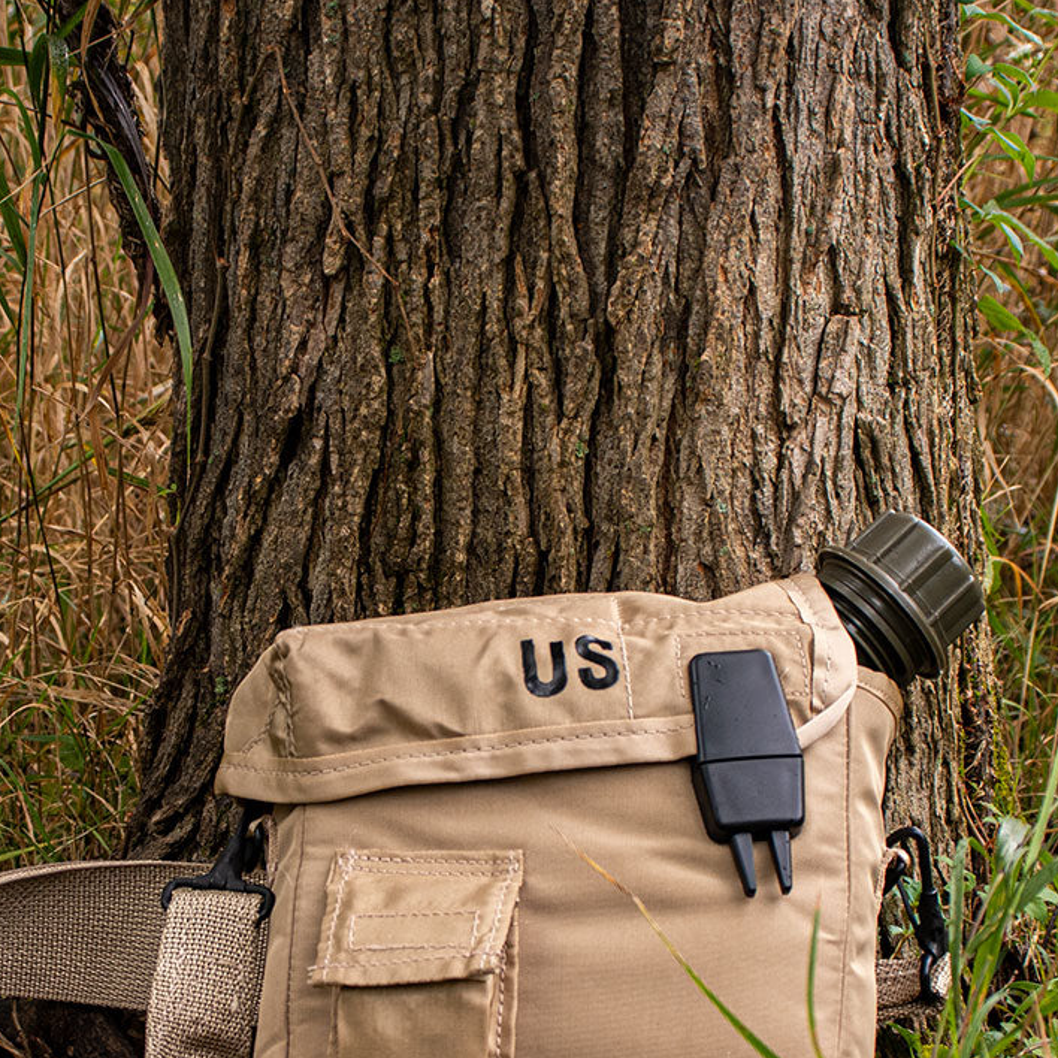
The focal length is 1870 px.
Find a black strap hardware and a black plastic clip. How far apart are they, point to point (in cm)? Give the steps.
Black strap hardware: pixel (927, 903), depth ≈ 66.5 cm
Black plastic clip: pixel (747, 761), depth ≈ 60.7 cm
Offset across the image ≈ 9.1 cm
Depth offset = 66.5 - 60.7 = 5.8 cm
Straight-line distance = √(offset across the image² + depth offset²) = √(9.1² + 5.8²) = 10.8 cm
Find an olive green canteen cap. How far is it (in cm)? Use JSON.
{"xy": [901, 595], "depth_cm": 64.0}
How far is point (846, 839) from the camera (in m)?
0.617
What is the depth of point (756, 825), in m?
0.604
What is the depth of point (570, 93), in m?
0.653
